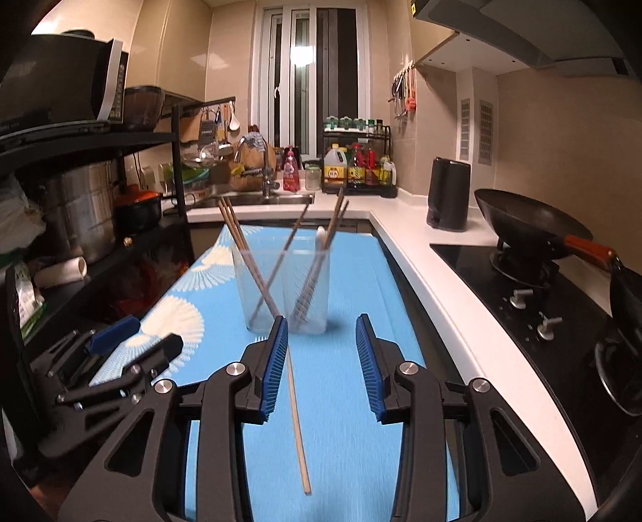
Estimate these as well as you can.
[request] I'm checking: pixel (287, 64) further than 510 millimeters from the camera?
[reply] yep
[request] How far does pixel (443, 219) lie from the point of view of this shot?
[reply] 755 millimeters
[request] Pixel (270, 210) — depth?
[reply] 991 millimeters
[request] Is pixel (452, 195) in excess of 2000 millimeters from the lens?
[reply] nope
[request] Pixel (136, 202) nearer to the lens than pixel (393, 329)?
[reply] nope
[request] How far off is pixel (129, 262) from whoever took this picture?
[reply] 622 millimeters
